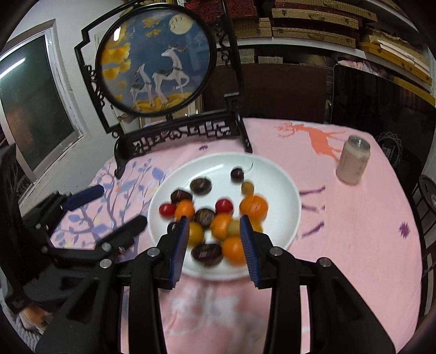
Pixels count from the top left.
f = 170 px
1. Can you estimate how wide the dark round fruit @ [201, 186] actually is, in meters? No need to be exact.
0.04 meters wide.
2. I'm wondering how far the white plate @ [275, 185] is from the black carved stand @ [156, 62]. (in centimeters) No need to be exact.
They're about 38 centimeters apart.
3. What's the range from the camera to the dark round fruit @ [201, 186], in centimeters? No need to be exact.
31 centimeters or so.
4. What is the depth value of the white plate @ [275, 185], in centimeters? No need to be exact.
Estimated at 29 centimeters.
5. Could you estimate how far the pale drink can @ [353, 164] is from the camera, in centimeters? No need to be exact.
About 24 centimeters.
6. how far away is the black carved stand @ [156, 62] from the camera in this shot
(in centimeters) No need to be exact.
Approximately 31 centimeters.
